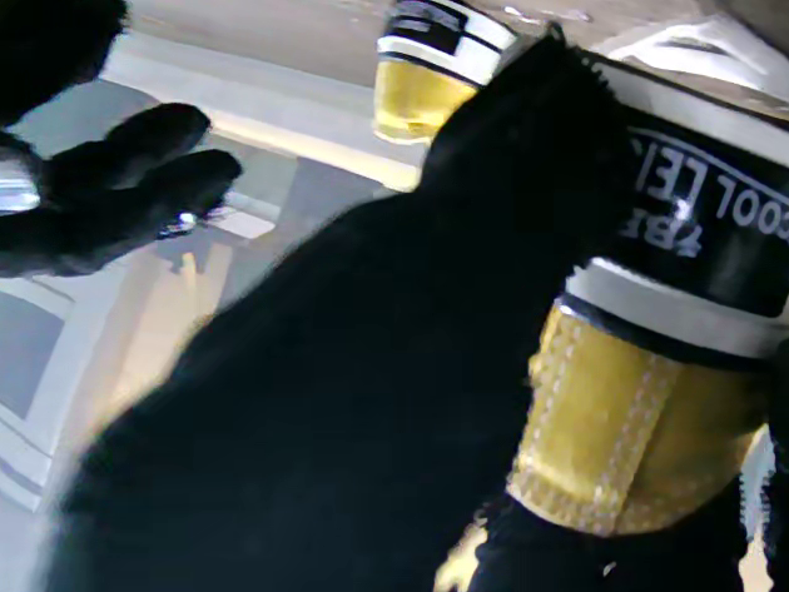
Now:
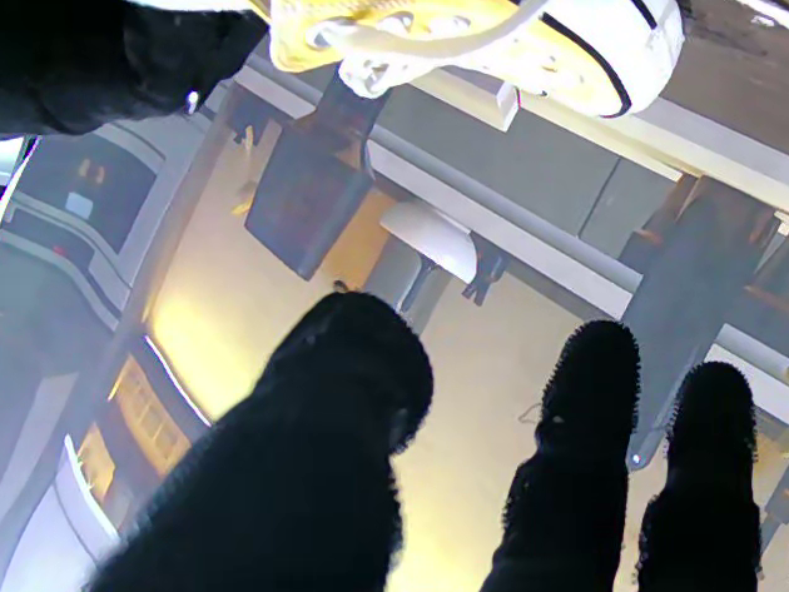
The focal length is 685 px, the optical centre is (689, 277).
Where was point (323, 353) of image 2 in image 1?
on the gripper
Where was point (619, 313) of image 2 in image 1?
hidden
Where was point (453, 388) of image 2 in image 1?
hidden
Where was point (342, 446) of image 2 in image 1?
on the gripper
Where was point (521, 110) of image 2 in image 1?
hidden
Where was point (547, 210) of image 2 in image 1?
hidden
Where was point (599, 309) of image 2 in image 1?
hidden
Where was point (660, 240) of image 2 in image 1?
hidden
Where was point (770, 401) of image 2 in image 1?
out of view
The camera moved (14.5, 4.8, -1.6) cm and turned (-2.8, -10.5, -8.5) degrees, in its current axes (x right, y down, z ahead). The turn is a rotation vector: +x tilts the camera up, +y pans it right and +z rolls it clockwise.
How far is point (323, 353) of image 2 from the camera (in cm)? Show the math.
Same point in image 1: it moves with the camera, so can't triangulate
Depth ~ 7.5 cm
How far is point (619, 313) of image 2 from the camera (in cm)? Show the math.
Same point in image 1: hidden, so can't triangulate
Depth ~ 57.6 cm
